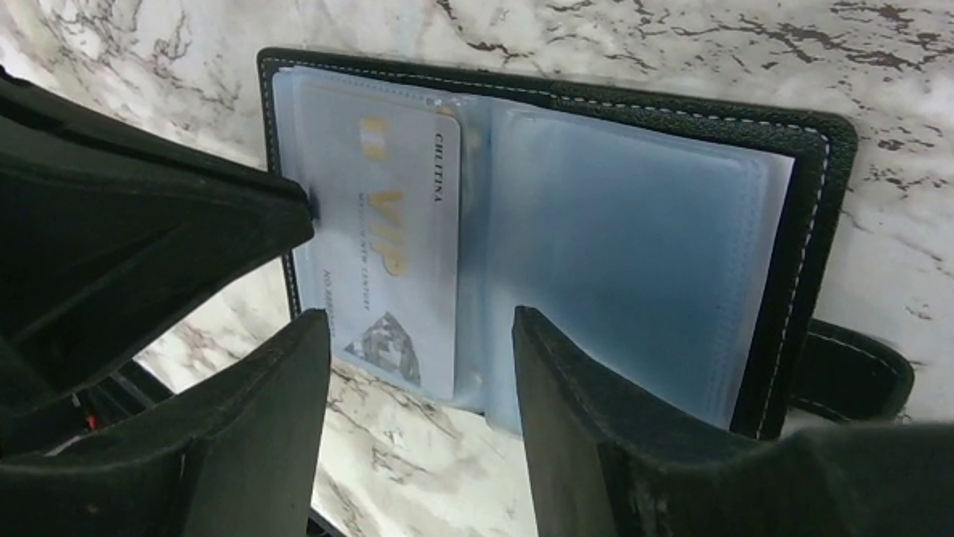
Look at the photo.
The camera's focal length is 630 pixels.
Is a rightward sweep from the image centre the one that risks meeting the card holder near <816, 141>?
Yes.
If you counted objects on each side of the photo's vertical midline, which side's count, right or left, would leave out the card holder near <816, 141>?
Left.
